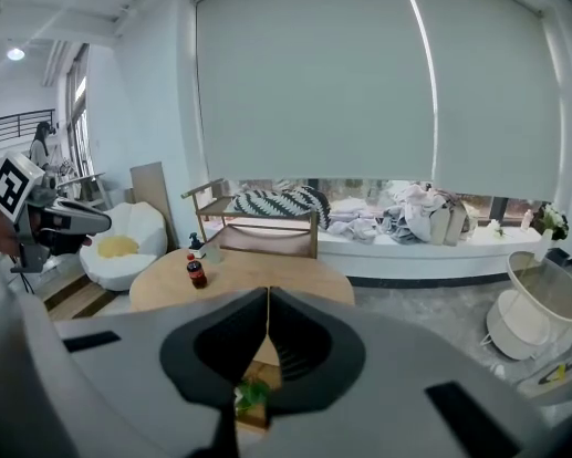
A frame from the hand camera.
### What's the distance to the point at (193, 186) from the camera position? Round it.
48 in from the camera.

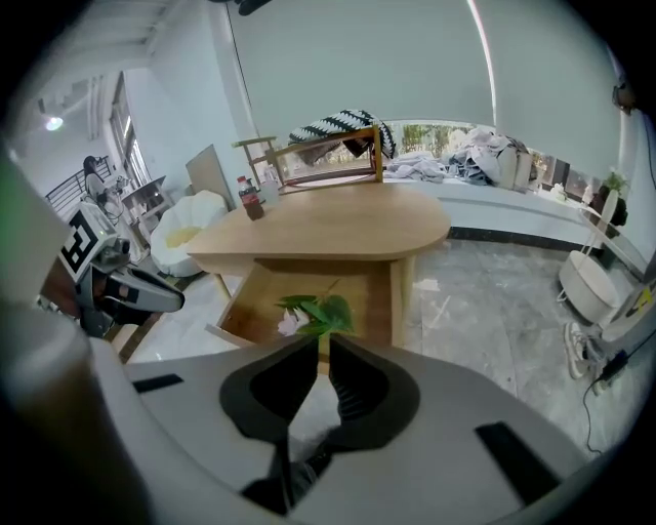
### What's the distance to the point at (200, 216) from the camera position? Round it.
50 in from the camera.

